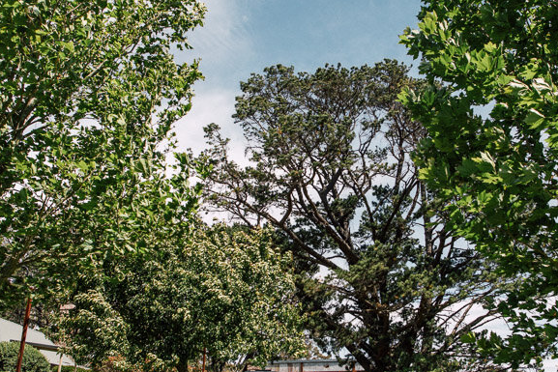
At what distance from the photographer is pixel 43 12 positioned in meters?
7.41

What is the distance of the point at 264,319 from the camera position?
15189mm

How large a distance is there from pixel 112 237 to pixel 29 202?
1243 millimetres

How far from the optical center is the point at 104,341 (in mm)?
13300

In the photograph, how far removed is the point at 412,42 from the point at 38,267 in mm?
7382

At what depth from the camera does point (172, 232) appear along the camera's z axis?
9636 millimetres

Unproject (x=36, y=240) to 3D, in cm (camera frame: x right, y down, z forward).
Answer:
(-368, 83, 837)

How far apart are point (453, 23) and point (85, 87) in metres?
6.35

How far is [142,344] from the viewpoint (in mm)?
14097

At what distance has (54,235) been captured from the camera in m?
8.39

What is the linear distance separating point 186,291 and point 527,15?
11.1m

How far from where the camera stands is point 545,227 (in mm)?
4668

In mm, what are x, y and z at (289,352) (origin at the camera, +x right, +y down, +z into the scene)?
(352, 5146, 16206)

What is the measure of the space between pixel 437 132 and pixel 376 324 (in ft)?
79.2

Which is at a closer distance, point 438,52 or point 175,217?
point 438,52

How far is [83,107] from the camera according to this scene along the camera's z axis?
8.53 metres

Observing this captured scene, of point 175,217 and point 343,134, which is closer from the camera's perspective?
point 175,217

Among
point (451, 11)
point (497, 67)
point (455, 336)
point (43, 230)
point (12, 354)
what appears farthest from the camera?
point (12, 354)

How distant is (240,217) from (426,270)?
10120 millimetres

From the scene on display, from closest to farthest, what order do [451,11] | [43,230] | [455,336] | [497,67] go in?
[497,67], [451,11], [43,230], [455,336]

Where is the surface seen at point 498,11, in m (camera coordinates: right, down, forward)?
(2.20, -1.75, 5.14)

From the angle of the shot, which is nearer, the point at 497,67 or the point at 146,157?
the point at 497,67

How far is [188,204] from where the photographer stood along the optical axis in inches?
364
